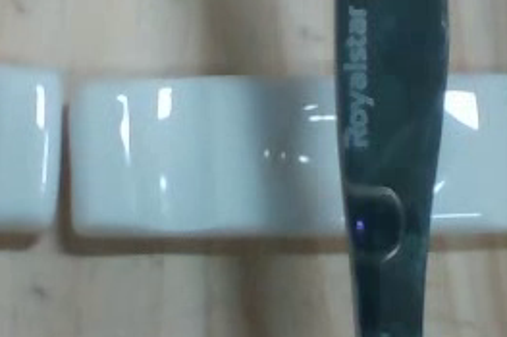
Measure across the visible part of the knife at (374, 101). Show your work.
True size ≈ 1.5 cm
Edges: (336, 101), (444, 101)
Size in the image = 444 - 336 = 108 px
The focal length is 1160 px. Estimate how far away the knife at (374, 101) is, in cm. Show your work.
Distance from the camera = focal length · true size / size in the image = 1160 · 1.5 / 108 = 16.1 cm
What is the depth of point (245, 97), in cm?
24.0
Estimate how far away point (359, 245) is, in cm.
17.3
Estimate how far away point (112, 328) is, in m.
0.238
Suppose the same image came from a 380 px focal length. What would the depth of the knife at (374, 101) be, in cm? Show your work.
Distance from the camera = focal length · true size / size in the image = 380 · 1.5 / 108 = 5.3 cm
